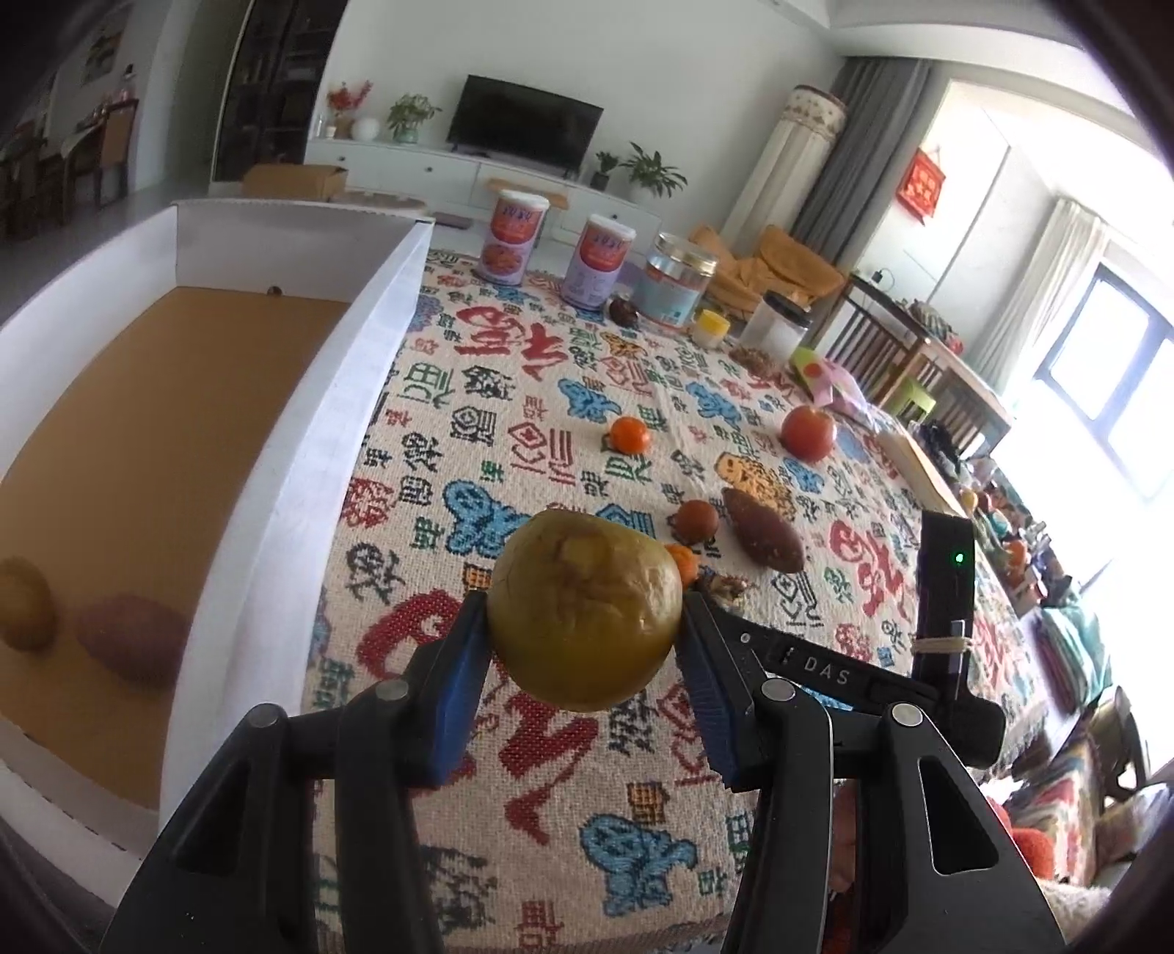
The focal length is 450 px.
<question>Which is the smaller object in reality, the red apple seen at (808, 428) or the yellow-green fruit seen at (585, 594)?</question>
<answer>yellow-green fruit</answer>
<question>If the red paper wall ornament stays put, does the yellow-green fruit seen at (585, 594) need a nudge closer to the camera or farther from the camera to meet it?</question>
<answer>farther</answer>
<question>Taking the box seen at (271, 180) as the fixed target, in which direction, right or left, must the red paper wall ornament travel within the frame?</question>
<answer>left</answer>
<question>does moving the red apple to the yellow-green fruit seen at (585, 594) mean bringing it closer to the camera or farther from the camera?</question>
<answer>closer</answer>
